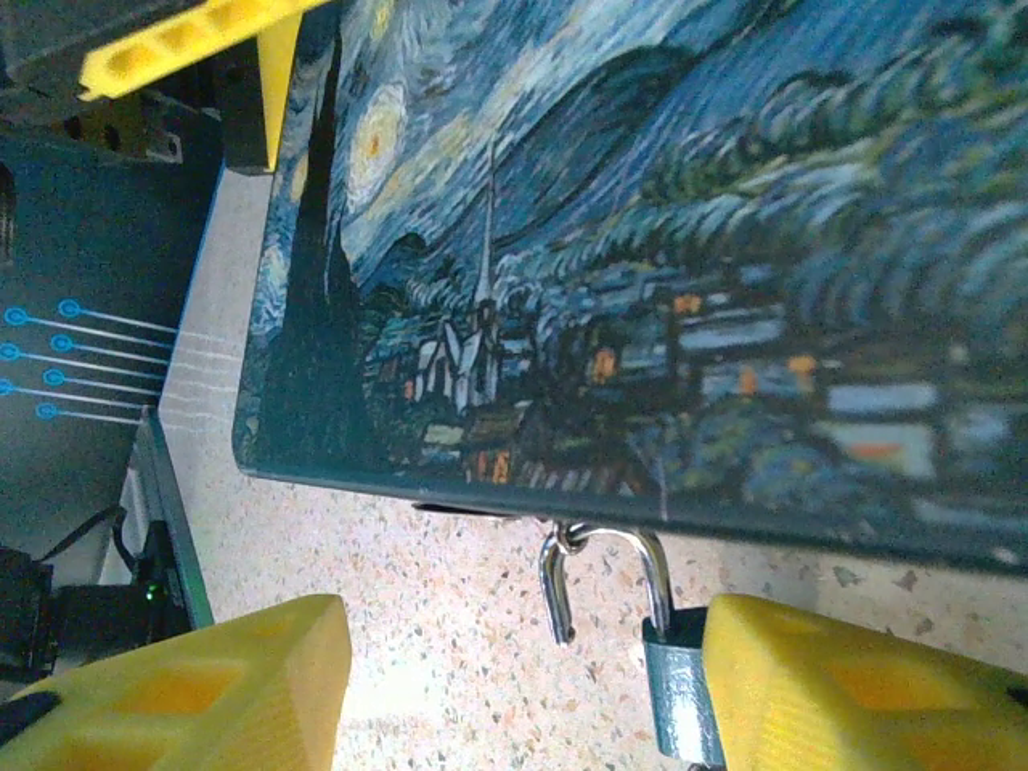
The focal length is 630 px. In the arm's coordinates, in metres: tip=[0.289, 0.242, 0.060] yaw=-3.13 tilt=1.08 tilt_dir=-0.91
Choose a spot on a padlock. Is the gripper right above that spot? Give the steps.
Padlock: at (680, 707)
Where the gripper would land: (646, 620)
Error right in the image ≈ 0.006 m
Error up in the image ≈ -0.013 m
Image right, in the arm's axes = (cos(yaw), sin(yaw)) = (cos(-3.13), sin(-3.13)) = (-1.000, -0.012)
Image up, in the arm's axes = (-sin(yaw), cos(yaw)) = (0.012, -1.000)
Move = error right × image right + error up × image up = 0.006 × (-1.000, -0.012) + (-0.013) × (0.012, -1.000) = (-0.006, 0.013) m
Goal = tip + move = (0.289, 0.242) + (-0.006, 0.013) = (0.283, 0.255) m
Distance to move = √((-0.006)² + 0.013²) = 0.014 m
Lined up (within 0.02 m)? 0.014 < 0.02, so yes
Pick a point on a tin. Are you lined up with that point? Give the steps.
Tin: at (673, 241)
Where the gripper would land: (646, 620)
Error right in the image ≈ 0.045 m
Error up in the image ≈ 0.033 m
Image right, in the arm's axes = (cos(yaw), sin(yaw)) = (cos(-3.13), sin(-3.13)) = (-1.000, -0.012)
Image up, in the arm's axes = (-sin(yaw), cos(yaw)) = (0.012, -1.000)
Move = error right × image right + error up × image up = 0.045 × (-1.000, -0.012) + 0.033 × (0.012, -1.000) = (-0.045, -0.034) m
Goal = tip + move = (0.289, 0.242) + (-0.045, -0.034) = (0.244, 0.208) m
Distance to move = √((-0.045)² + (-0.034)²) = 0.056 m
Lined up (within 0.02 m)? 0.056 ≥ 0.02, so no
